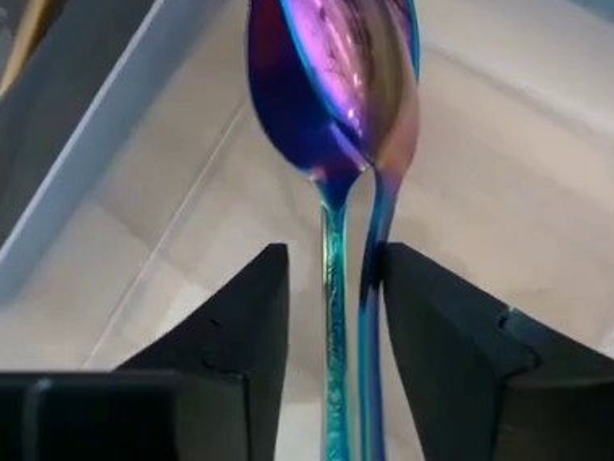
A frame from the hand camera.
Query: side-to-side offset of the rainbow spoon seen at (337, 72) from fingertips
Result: Just about 2 millimeters left.
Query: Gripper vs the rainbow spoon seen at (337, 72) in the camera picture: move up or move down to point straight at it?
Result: Up, in its own frame.
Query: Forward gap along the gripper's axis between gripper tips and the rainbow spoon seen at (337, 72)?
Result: Roughly 6 millimeters.
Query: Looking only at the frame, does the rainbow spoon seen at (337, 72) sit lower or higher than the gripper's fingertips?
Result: The rainbow spoon seen at (337, 72) is higher in the frame.
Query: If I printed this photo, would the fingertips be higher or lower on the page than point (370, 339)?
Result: In the photo, the fingertips appear higher than point (370, 339).
